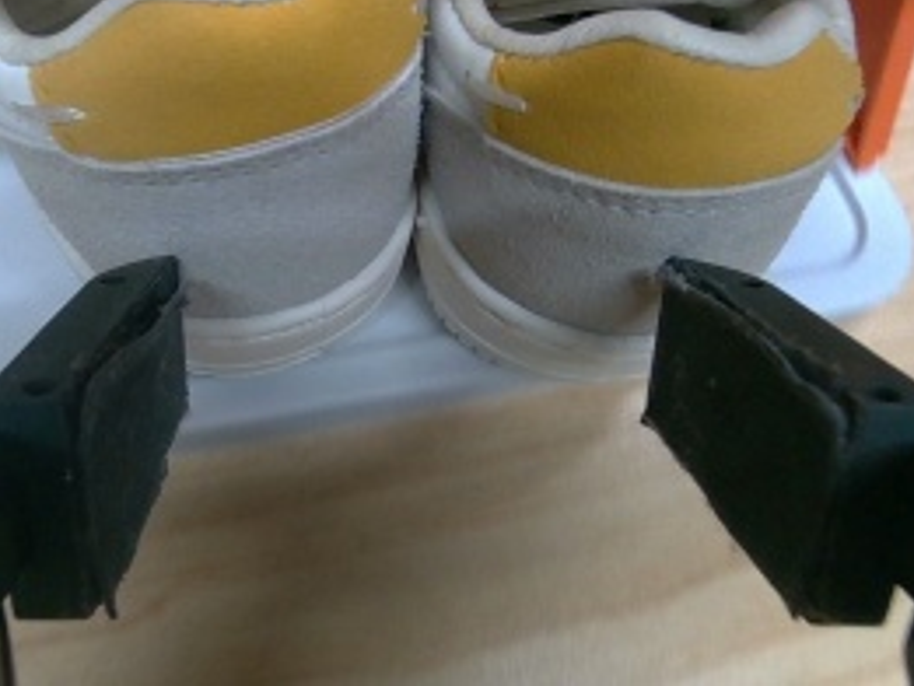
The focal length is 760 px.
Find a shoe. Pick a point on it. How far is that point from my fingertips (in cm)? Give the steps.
Where the fingertips would meet: at (411, 316), depth ~ 11.4 cm
Shoe: at (642, 78), depth ~ 7.6 cm
Ahead = object depth - fingertip depth = 7.6 - 11.4 = -3.8 cm
Right of the fingertips ~ 2.0 cm
Down from the fingertips ~ -2.6 cm
Distance = sqrt(ahead**2 + right**2 + down**2) = sqrt((-3.8)**2 + 2.0**2 + (-2.6)**2) = 5.0 cm
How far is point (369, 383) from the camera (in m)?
0.135
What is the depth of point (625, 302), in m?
0.099
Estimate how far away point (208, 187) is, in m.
0.081
